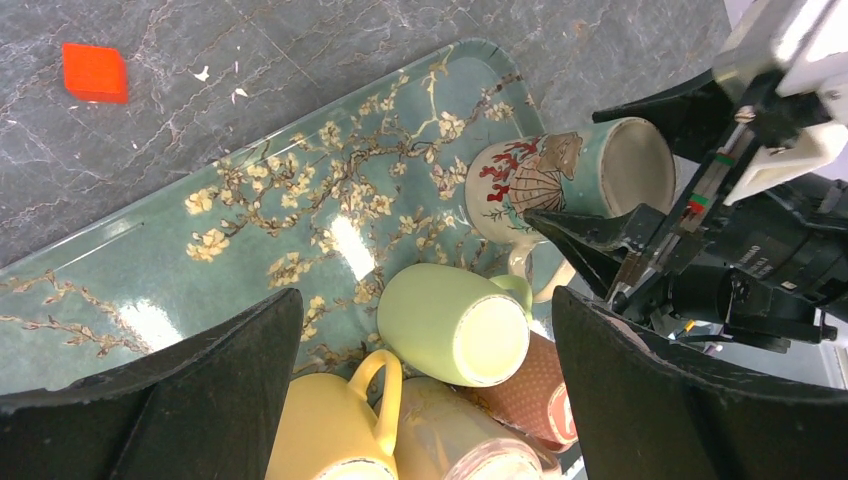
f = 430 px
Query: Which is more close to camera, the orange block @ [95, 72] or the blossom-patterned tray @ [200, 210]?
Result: The nearer one is the orange block.
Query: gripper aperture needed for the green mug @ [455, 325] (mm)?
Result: Around 73 mm, I'd say.
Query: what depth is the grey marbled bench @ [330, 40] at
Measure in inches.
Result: It's roughly 12.8 in from the lens.
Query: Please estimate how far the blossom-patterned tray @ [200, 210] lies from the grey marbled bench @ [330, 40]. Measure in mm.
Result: Around 157 mm, point to point.
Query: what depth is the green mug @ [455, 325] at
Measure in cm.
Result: 25.9 cm from the camera.
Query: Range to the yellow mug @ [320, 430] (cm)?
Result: 25.0 cm from the camera.
